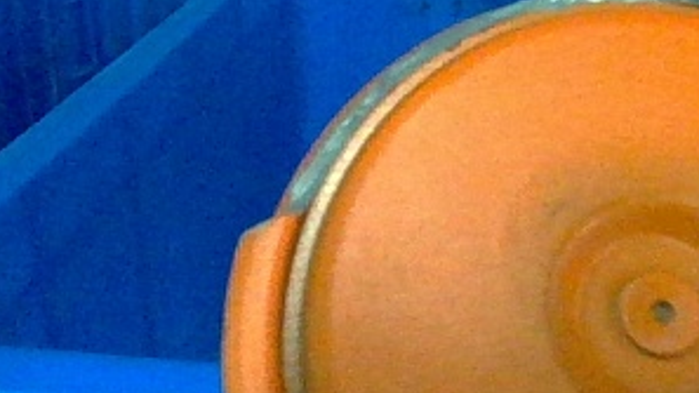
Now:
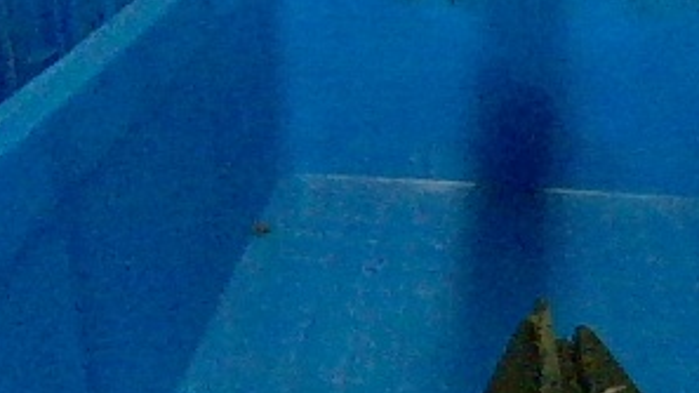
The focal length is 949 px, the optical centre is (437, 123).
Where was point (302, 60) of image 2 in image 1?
[322, 69]
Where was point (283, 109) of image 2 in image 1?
[305, 115]
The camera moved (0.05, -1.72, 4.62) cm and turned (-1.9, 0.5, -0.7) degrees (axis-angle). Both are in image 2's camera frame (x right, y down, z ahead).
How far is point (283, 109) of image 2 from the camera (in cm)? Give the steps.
In image 1: (305, 115)
Lens distortion: small
Without the rotation = (305, 115) rotated by (1.9, -0.5, 0.7) degrees = (297, 82)
Parallax in y = 82 − 109 = -27 px
Pixels from centre = 82 − 123 = -41 px
Depth = (focal length × move down − pixels from centre × move ahead) / parallax = (949 × (-1.72) − (-41) × 4.62) / (-27) = (-1632.28 − (-189.42)) / (-27) = -1442.86 / (-27) = 53.4 cm
